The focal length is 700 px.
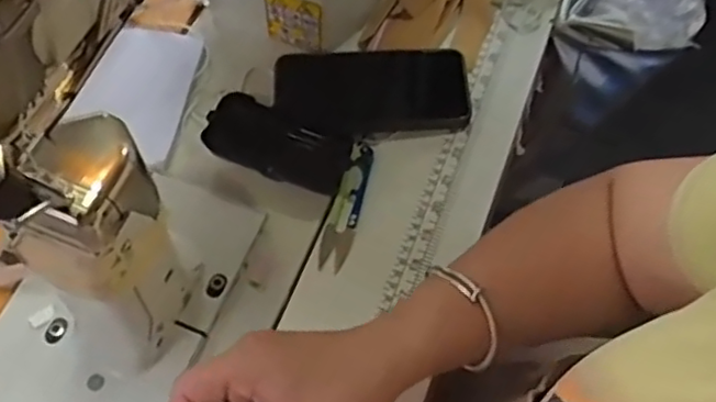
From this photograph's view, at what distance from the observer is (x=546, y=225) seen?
42.4cm

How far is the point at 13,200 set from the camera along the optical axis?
297 mm

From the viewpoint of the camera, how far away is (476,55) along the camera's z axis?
0.582m

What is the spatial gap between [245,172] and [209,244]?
0.063 m

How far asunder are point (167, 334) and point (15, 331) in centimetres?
10.4

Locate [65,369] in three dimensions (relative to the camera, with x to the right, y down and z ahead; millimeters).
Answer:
(-191, 110, 456)

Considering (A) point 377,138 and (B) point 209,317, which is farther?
(A) point 377,138

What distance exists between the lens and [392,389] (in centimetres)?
35.8

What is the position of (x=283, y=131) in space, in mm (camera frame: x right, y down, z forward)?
(-57, -53, 534)

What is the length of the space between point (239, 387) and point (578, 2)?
430 millimetres

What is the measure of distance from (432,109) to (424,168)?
4.9 cm

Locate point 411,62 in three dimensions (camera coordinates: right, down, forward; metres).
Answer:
(0.044, -0.115, 0.575)

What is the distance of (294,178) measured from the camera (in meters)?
0.531

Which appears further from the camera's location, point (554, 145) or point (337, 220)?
point (554, 145)

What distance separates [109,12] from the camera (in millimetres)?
278

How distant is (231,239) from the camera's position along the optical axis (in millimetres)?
506

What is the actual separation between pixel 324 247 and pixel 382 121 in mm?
111

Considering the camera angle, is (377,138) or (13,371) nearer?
(13,371)

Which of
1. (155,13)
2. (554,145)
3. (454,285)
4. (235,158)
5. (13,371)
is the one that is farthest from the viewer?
(554,145)

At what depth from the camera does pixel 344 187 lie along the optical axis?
0.528 m

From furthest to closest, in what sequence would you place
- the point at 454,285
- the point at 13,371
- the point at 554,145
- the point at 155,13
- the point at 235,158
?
the point at 554,145
the point at 155,13
the point at 235,158
the point at 13,371
the point at 454,285

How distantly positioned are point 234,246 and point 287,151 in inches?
3.34

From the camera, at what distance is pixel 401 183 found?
20.69 inches
